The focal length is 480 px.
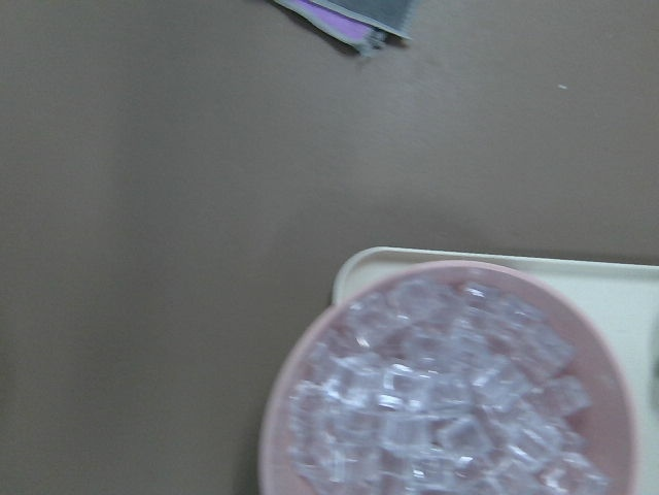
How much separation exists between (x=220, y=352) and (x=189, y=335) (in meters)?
0.025

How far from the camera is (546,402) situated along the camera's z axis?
282mm

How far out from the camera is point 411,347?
0.284 m

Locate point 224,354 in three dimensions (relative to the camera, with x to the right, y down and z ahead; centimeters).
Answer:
(-7.6, 7.8, 34.3)

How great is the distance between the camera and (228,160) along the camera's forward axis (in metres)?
0.356

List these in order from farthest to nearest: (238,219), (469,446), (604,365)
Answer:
(238,219)
(469,446)
(604,365)

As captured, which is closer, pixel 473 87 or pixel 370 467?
pixel 370 467

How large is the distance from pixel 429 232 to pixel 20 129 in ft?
1.027

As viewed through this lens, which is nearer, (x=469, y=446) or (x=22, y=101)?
(x=469, y=446)

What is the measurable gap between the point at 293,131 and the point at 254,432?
0.727 ft

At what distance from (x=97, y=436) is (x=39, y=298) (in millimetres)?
106

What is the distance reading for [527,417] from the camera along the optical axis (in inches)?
11.10

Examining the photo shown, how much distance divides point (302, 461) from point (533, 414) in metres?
0.140

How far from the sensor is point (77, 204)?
0.347 m

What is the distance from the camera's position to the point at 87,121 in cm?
35.3

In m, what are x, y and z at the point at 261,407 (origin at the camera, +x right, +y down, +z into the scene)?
(-0.050, 0.116, 0.341)

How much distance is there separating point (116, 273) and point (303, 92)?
192mm

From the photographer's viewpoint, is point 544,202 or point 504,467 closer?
point 504,467

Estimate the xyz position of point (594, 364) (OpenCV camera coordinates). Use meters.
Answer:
(0.148, 0.066, 0.267)

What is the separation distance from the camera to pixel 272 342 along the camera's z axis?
13.58 inches

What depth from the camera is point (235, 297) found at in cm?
34.7

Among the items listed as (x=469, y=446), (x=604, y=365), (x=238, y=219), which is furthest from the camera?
(x=238, y=219)

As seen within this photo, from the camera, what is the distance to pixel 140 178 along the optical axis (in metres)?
0.351
